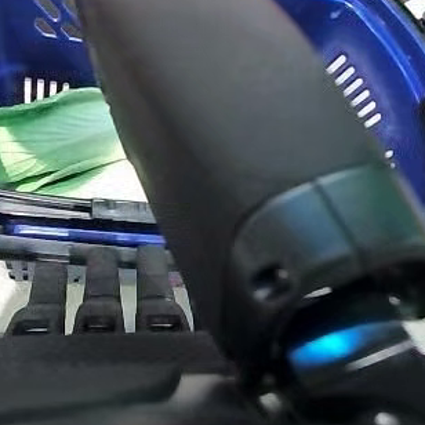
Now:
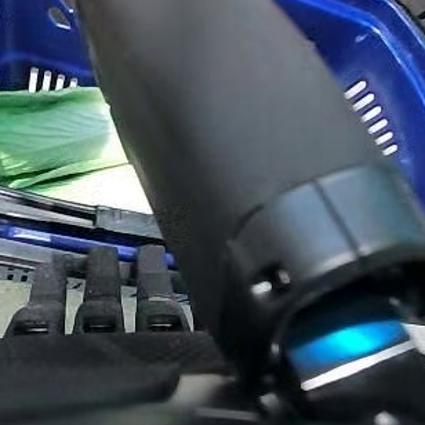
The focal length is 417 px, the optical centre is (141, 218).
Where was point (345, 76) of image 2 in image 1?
[326, 53]
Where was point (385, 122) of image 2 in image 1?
[367, 92]
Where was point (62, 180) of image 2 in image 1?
[65, 180]
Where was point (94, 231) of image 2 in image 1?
[92, 221]
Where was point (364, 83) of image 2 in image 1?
[344, 57]
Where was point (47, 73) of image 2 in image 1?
[40, 81]
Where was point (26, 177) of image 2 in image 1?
[30, 181]
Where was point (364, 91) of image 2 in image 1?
[345, 65]
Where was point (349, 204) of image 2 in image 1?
on the gripper
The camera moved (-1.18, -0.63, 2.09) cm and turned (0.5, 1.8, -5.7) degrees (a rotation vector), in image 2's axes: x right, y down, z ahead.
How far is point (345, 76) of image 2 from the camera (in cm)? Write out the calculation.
Same point in image 1: (326, 53)
Lens distortion: small
Without the rotation = (326, 53) rotated by (-0.5, -1.8, 5.7) degrees = (325, 78)
Parallax in x = 325 - 345 = -20 px
Pixels from centre = 325 - 141 = 184 px
Depth = (focal length * move right - pixels from centre * move ahead) / parallax = (417 * (-1.18) - 184 * 2.09) / (-20) = (-492.06 - 384.56) / (-20) = -876.62 / (-20) = 43.8 cm
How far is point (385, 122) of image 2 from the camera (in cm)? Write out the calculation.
Same point in image 1: (367, 92)
Lens distortion: small
Without the rotation = (367, 92) rotated by (-0.5, -1.8, 5.7) degrees = (361, 120)
Parallax in x = 361 - 385 = -24 px
Pixels from centre = 361 - 141 = 220 px
Depth = (focal length * move right - pixels from centre * move ahead) / parallax = (417 * (-1.18) - 220 * 2.09) / (-24) = (-492.06 - 459.8) / (-24) = -951.86 / (-24) = 39.7 cm
